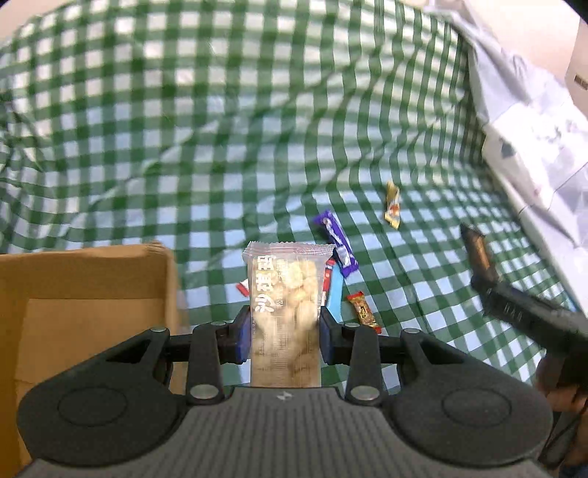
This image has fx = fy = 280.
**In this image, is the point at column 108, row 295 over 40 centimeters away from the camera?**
No

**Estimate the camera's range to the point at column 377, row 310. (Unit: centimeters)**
39.4 centimeters, roughly.

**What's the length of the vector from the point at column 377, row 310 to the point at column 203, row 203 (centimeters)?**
Straight line: 34.9 centimeters.

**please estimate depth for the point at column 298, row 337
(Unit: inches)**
5.4 inches from the camera.

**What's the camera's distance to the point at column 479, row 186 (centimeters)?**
It's about 67.6 centimeters away.

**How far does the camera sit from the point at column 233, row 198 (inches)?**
The camera is 19.2 inches from the point at column 233, row 198.

